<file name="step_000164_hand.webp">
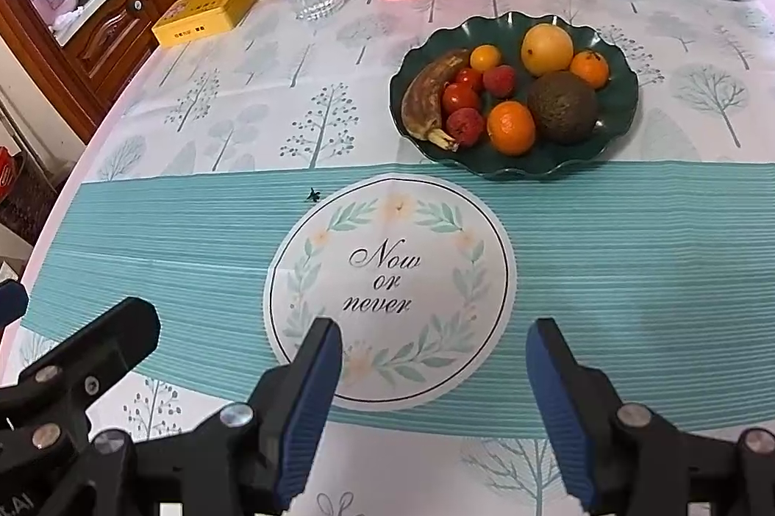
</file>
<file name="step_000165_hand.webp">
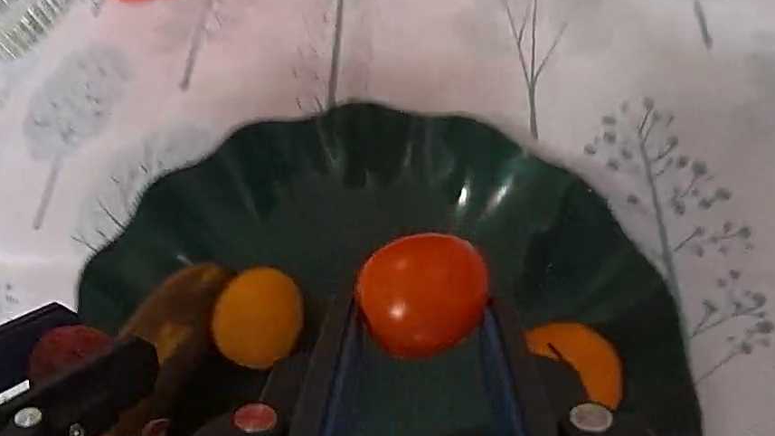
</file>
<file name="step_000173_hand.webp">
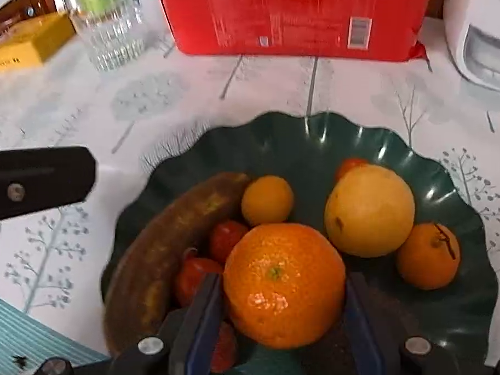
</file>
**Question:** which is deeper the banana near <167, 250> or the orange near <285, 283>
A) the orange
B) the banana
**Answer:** B

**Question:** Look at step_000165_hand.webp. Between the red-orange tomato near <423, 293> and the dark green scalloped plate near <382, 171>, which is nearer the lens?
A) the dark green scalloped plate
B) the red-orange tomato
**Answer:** B

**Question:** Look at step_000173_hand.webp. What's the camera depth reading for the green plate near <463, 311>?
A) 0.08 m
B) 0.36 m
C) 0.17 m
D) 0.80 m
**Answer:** C

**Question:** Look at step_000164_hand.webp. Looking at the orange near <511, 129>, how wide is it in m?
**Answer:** 0.04 m

